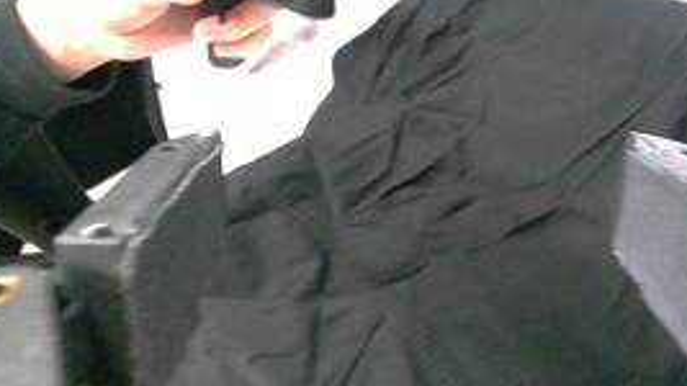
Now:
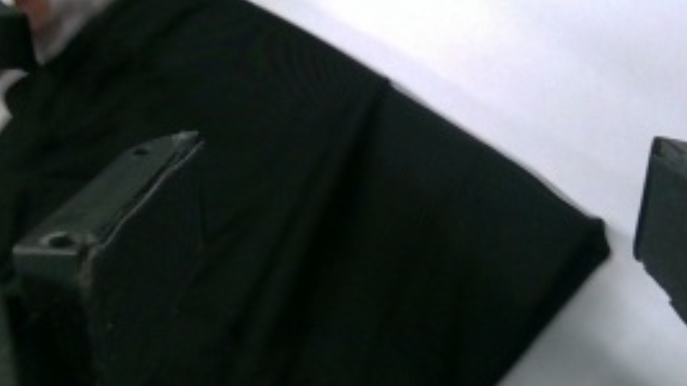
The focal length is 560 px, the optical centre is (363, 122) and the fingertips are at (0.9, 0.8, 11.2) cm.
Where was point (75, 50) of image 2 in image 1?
[398, 19]
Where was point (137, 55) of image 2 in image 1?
[457, 18]
